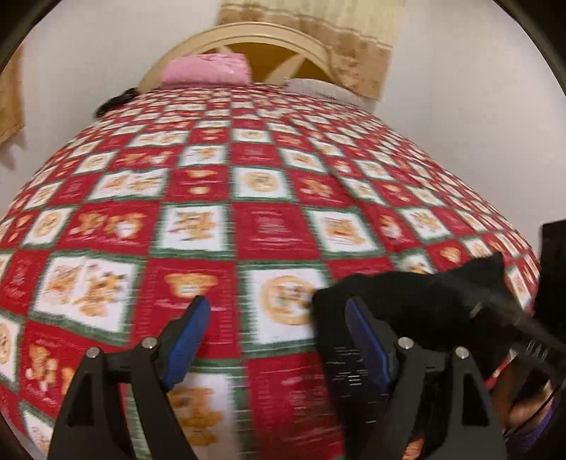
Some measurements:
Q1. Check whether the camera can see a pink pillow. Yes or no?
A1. yes

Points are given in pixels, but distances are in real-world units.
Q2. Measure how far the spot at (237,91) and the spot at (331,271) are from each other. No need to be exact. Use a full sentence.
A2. A string stretched from the spot at (237,91) to the spot at (331,271) would measure 1.11 m.

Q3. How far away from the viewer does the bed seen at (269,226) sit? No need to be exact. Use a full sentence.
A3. The distance from the camera to the bed seen at (269,226) is 0.25 m.

